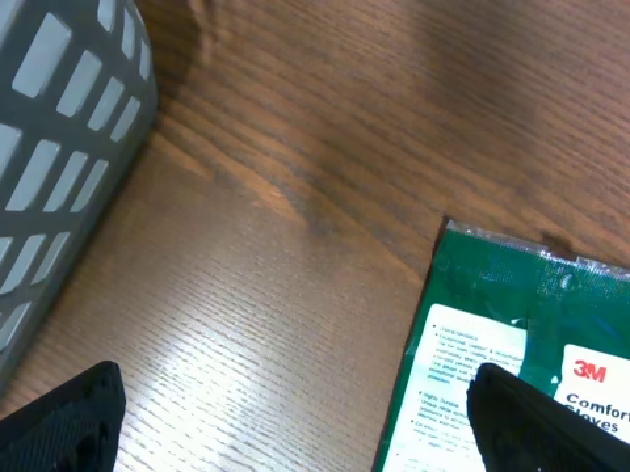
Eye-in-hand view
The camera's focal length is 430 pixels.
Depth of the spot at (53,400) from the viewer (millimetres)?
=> 72 mm from the camera.
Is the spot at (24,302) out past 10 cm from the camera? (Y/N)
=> Y
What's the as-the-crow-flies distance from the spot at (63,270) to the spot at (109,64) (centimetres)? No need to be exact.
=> Best guess: 12 cm.
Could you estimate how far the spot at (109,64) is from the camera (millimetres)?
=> Its depth is about 151 mm.
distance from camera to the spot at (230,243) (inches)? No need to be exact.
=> 9 in.
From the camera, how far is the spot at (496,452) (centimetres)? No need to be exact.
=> Looks like 9 cm.
